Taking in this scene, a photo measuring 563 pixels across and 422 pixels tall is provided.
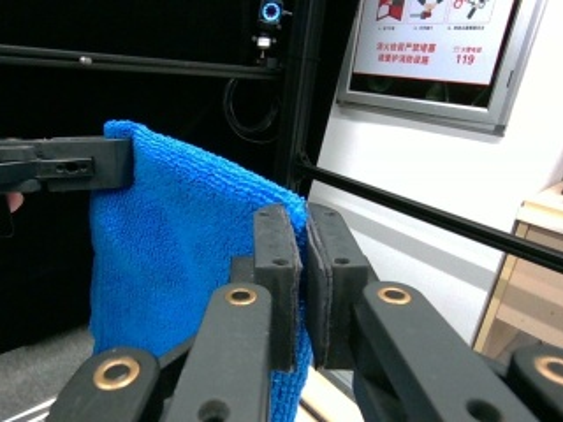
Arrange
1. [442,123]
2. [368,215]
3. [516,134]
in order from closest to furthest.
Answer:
1. [516,134]
2. [442,123]
3. [368,215]

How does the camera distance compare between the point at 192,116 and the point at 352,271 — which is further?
the point at 192,116

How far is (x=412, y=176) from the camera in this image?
1.379 m

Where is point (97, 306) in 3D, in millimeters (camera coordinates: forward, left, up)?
(219, 108, -57)

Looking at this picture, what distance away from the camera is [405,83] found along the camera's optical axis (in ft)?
4.361

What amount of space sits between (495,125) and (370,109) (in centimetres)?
43.9

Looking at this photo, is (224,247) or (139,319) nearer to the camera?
(224,247)

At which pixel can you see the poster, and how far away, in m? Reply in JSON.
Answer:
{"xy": [437, 39], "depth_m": 1.221}

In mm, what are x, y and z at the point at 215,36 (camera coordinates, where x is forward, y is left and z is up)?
(1166, 205, 541)

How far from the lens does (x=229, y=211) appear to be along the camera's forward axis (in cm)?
14.3

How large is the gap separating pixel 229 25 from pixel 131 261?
117.0 cm

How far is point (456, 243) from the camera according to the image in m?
1.319

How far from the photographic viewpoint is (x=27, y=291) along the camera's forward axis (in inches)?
44.75

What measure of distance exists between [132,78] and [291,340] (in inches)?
45.43

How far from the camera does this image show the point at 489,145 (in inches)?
46.80

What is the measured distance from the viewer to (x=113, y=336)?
0.213 meters

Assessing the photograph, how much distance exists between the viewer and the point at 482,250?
4.151 ft

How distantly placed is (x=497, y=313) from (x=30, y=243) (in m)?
1.488
